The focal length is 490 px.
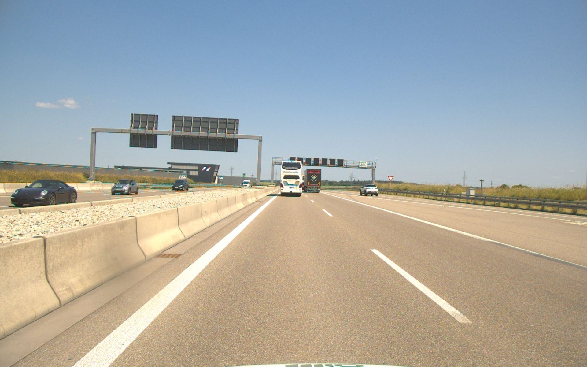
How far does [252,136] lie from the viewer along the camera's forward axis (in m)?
64.7

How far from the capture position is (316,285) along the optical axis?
757 centimetres

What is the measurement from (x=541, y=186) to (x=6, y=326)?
47.1 meters

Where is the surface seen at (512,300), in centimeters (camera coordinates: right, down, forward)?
(293, 157, 677)

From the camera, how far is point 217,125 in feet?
215

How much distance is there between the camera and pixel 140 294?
6.74 m

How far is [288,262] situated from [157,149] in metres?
58.9

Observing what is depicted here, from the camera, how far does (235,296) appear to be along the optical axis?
6723 mm

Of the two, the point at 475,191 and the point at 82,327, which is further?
the point at 475,191

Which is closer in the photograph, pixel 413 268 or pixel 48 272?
pixel 48 272

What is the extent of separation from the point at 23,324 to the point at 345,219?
17.5 metres

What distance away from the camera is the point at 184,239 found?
12750 millimetres

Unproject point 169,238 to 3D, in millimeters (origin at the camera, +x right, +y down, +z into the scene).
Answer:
(-3003, 1288, 11492)

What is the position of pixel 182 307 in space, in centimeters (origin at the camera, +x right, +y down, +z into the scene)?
(-142, 149, 606)

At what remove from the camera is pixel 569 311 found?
6.25 m

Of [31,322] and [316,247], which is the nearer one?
[31,322]

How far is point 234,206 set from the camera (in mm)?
25914

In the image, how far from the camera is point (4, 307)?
195 inches

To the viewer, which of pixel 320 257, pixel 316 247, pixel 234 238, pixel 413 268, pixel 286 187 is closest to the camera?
pixel 413 268

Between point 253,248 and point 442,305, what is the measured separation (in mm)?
6101

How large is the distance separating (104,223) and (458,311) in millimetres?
6281

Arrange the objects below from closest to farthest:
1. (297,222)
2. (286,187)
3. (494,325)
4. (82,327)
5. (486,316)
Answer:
1. (82,327)
2. (494,325)
3. (486,316)
4. (297,222)
5. (286,187)

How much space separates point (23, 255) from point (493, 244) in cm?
1154
